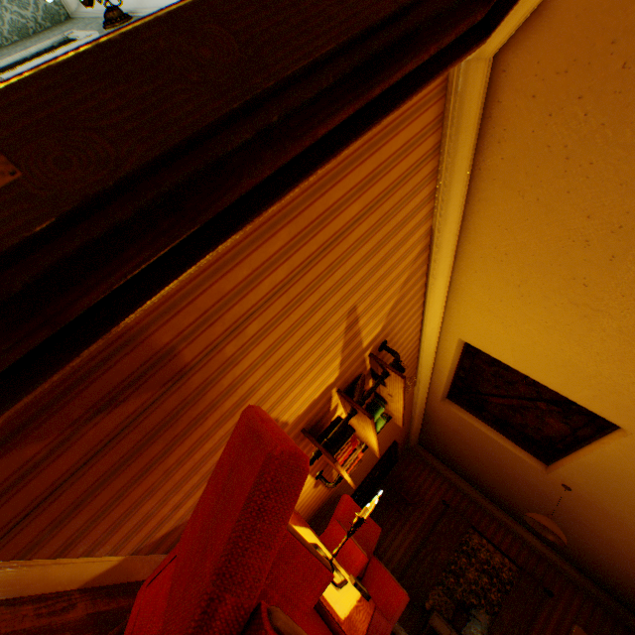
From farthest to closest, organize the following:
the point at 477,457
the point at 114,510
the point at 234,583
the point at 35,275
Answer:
the point at 477,457
the point at 114,510
the point at 234,583
the point at 35,275

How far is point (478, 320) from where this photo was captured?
315 centimetres

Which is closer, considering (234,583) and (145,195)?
(145,195)

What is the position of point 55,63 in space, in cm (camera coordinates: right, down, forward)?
(-40, -39, 49)

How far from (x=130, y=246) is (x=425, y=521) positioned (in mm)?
8444

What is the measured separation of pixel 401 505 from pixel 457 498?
1268 millimetres

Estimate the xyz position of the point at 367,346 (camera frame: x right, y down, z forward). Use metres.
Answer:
(0.43, 0.25, 2.70)

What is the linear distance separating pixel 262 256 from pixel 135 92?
2.83 feet

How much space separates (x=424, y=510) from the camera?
7.15 metres

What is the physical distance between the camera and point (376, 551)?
6.55 meters

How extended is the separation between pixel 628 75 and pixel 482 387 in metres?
3.77

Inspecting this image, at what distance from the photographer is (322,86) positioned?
2.02 feet

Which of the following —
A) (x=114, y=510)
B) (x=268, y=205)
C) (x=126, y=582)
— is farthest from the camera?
(x=126, y=582)

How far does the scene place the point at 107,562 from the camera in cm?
159

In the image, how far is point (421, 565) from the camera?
654cm

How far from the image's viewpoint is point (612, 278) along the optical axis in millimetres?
1985

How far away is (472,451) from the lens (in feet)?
18.7

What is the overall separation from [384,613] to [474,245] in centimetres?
417

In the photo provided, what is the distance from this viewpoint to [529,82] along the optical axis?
162 cm

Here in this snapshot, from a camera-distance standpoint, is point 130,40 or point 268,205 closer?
point 130,40

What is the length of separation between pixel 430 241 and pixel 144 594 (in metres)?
2.68

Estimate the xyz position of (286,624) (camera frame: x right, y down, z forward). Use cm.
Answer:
(-7, 72, 75)

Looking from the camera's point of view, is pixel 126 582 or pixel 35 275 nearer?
pixel 35 275
